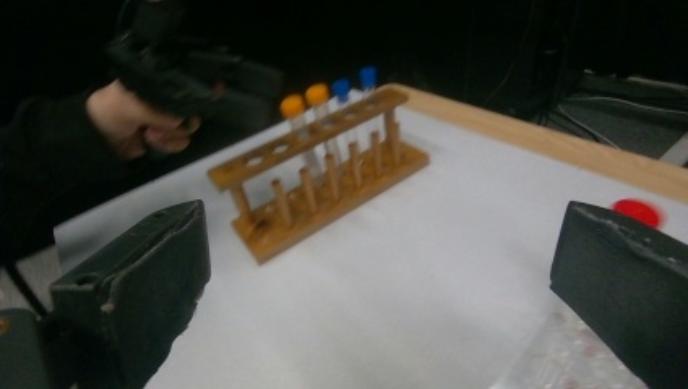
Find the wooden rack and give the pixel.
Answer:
(325, 172)

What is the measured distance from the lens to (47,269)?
1319 mm

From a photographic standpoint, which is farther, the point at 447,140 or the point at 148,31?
the point at 447,140

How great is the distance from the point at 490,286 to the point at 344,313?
12.5cm

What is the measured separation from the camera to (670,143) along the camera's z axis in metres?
1.364

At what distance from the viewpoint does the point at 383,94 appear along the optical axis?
1.375ft

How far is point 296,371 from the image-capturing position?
263mm

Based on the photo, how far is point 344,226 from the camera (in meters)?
0.377

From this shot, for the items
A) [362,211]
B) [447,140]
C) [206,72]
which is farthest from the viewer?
[447,140]

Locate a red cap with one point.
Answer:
(638, 213)

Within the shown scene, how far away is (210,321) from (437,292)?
19.9 cm

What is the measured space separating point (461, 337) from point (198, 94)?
0.275 meters

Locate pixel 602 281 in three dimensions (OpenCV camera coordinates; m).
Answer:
(0.053, 0.017, 0.071)

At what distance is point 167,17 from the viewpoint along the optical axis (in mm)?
276

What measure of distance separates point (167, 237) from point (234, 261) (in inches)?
11.97

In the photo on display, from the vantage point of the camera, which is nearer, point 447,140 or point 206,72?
point 206,72

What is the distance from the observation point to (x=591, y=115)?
159.3 cm

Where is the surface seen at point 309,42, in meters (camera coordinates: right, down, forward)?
(-0.125, -0.568, 1.308)

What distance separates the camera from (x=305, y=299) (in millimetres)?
312
